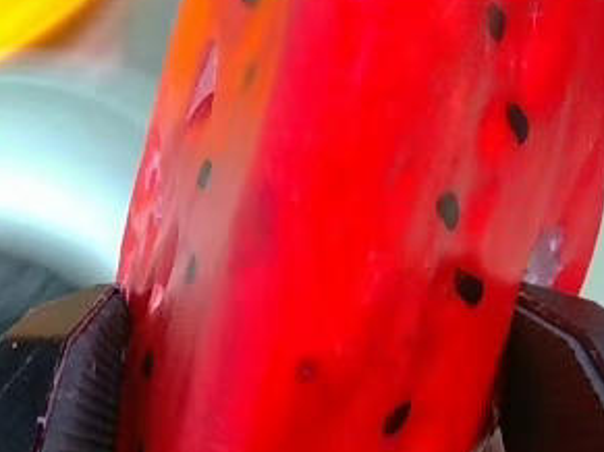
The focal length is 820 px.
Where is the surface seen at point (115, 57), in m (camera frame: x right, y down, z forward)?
(-0.064, -0.058, 0.275)

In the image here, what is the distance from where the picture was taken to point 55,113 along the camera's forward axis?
0.842 feet

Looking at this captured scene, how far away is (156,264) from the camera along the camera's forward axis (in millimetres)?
91

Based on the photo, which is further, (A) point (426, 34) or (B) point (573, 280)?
(B) point (573, 280)

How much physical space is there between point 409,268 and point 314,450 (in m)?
0.018

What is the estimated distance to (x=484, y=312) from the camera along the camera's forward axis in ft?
0.277

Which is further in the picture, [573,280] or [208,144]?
[573,280]

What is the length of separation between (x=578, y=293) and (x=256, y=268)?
6.0 centimetres

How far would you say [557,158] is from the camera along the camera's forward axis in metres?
0.094

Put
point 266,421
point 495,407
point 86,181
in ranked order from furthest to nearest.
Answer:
1. point 86,181
2. point 495,407
3. point 266,421

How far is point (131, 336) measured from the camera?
0.300ft

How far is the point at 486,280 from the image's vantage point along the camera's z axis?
0.084 meters

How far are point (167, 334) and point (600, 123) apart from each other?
58 mm

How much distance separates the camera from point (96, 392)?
0.081 m

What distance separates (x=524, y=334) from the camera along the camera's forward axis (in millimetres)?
87

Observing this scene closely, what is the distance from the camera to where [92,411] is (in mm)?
79

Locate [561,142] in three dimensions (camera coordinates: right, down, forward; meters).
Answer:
(0.028, -0.009, 0.093)

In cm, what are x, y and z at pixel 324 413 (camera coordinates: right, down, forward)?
(0.2, 1.6, 7.1)

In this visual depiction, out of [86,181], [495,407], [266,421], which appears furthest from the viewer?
[86,181]

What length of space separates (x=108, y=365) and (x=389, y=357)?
3.1 centimetres

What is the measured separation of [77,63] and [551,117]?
218 mm
